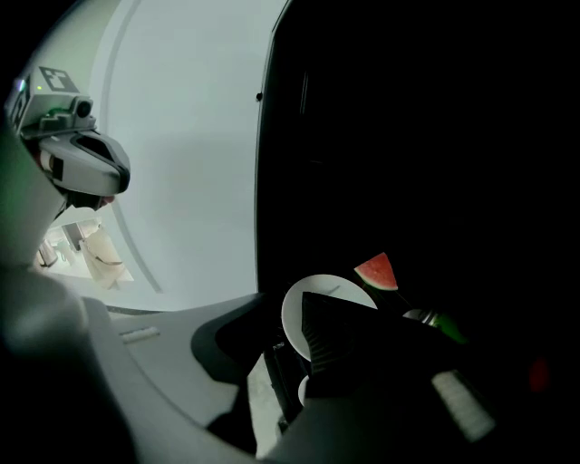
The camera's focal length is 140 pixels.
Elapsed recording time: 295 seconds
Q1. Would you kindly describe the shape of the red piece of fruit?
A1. It is roughly triangular, like a wedge.

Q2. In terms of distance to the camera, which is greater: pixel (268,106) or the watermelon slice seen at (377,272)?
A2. the watermelon slice seen at (377,272)

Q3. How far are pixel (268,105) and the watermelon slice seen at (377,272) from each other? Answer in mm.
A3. 301mm

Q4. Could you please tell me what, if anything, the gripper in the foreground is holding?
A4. The gripper does not appear to be clearly holding anything, though its dark finger overlaps a white plate in view.

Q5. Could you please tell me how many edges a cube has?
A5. Twelve edges

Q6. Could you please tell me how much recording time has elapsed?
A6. The elapsed recording time is 295 seconds.

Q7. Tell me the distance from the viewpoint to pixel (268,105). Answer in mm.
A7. 107mm

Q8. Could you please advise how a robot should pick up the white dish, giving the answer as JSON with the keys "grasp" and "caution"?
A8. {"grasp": "pinch it gently by the rim", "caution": "keep it level and avoid knocking nearby items"}

